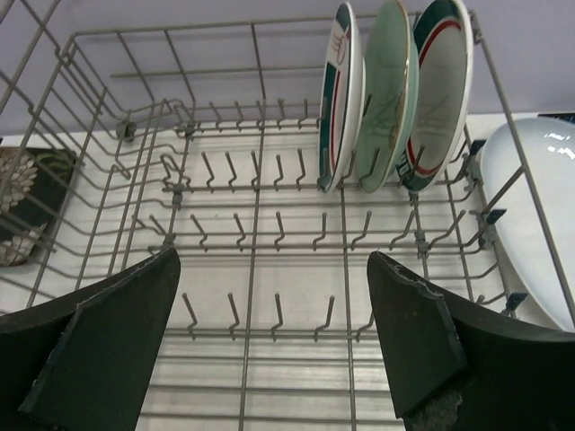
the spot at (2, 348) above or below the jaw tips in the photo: Below
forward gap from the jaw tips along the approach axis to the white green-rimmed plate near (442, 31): 29.6 centimetres
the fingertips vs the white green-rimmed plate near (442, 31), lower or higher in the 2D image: Lower
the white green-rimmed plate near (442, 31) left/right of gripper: Right
